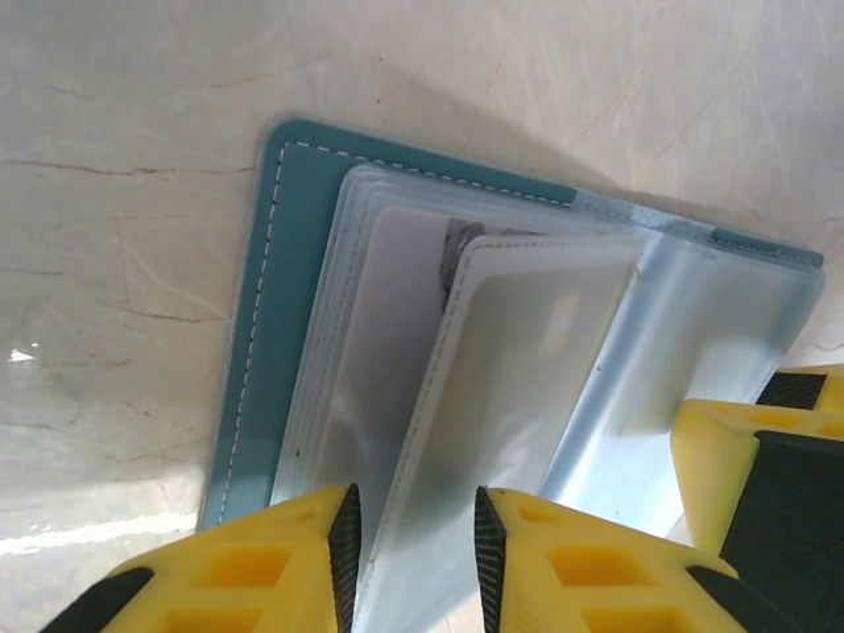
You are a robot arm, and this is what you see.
Seen from the hand camera, aiming at the card holder at [284, 331] calls for a shift up.
Seen from the wrist camera, the card holder at [284, 331] is offset from the fingertips by 2.3 cm left.
The range from the camera to the card holder at [284, 331] is 9.0 cm.
